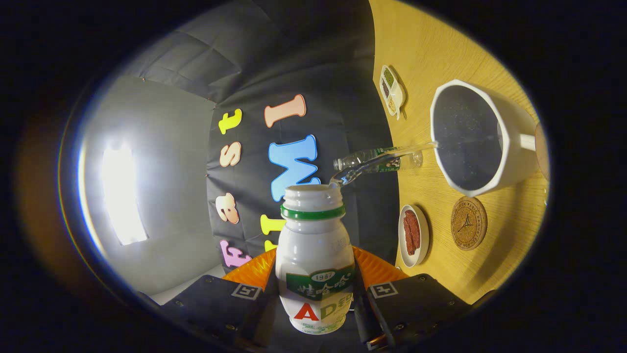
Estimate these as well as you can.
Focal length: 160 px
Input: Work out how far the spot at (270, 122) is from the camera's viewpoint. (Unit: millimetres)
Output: 861 millimetres
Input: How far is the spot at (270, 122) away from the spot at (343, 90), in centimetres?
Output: 47.1 centimetres
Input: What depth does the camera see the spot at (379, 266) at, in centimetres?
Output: 9.3 centimetres
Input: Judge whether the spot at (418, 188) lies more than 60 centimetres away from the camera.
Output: No
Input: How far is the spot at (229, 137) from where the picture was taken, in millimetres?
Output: 978 millimetres
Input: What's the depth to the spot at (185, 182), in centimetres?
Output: 95.2 centimetres
